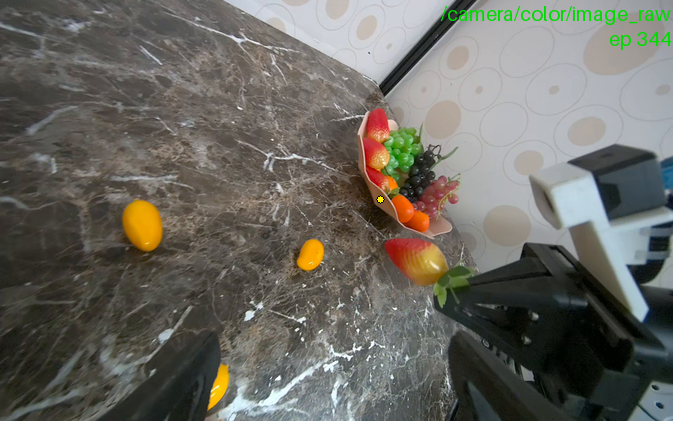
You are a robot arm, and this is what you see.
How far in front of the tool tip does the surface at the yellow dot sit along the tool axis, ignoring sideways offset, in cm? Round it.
27

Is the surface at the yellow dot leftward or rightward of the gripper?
right

